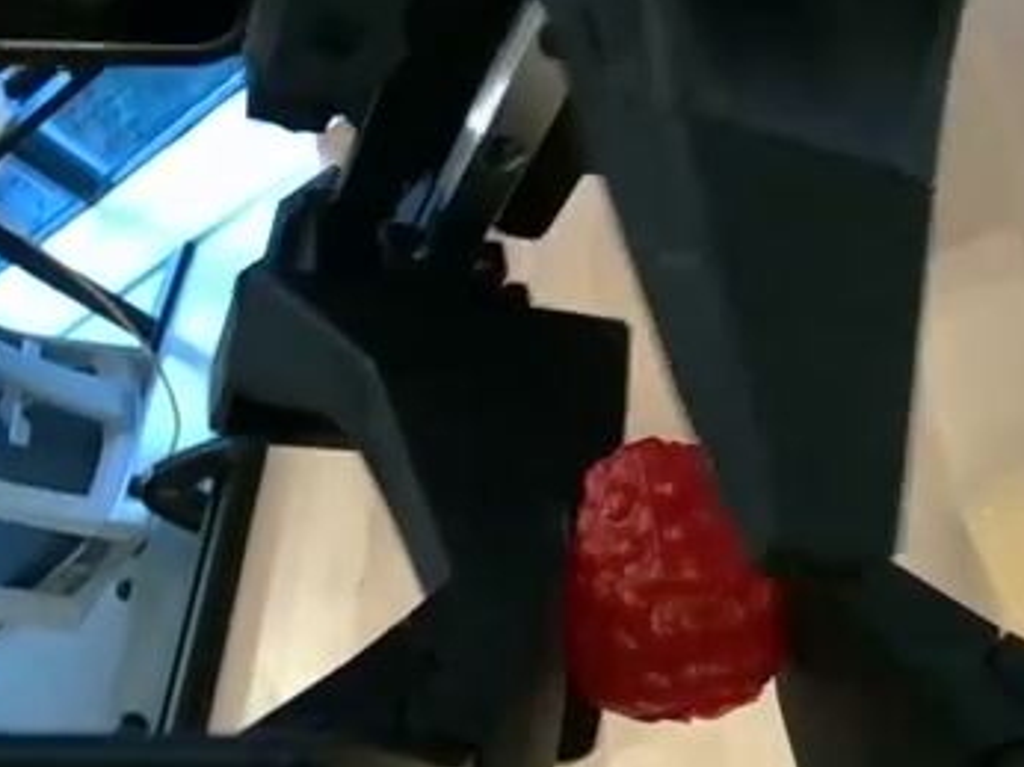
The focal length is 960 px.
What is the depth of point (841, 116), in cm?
7.7
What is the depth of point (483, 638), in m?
0.073
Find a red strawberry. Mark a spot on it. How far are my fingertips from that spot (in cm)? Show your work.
Where the fingertips would meet: at (674, 553), depth ≈ 11.0 cm
Red strawberry: at (673, 608), depth ≈ 9.0 cm
Forward = object depth − fingertip depth = 9.0 − 11.0 = -2.0 cm
Right of the fingertips ≈ -0.2 cm
Down from the fingertips ≈ 0.2 cm
Distance = √(forward² + right² + down²) = √((-2.0)² + (-0.2)² + 0.2²) = 2.0 cm
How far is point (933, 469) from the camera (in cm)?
32.1
